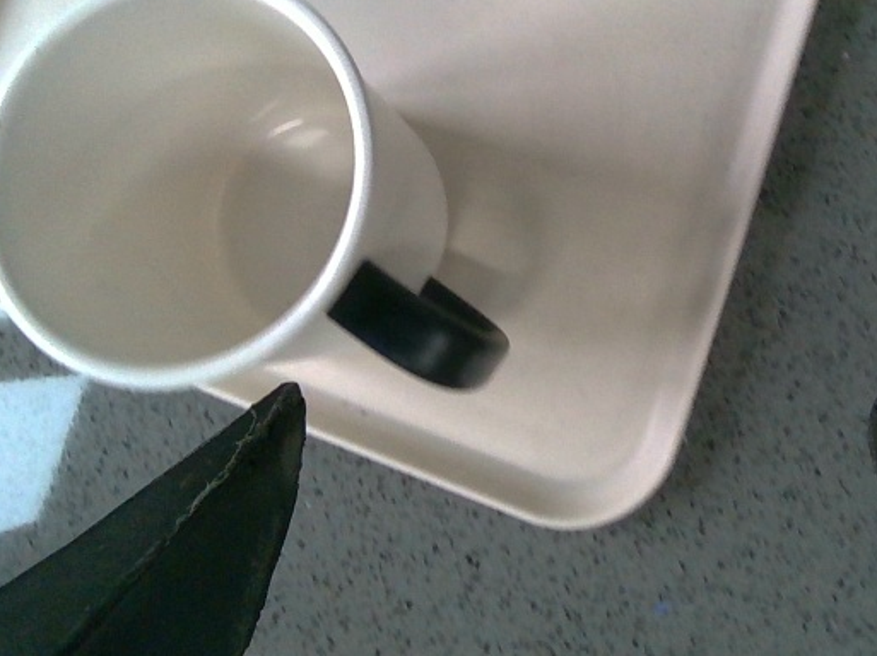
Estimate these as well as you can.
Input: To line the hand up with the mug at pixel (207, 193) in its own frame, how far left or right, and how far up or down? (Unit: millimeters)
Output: 118 mm to the left, 27 mm down
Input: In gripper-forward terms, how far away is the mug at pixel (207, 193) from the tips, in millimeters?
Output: 132 mm
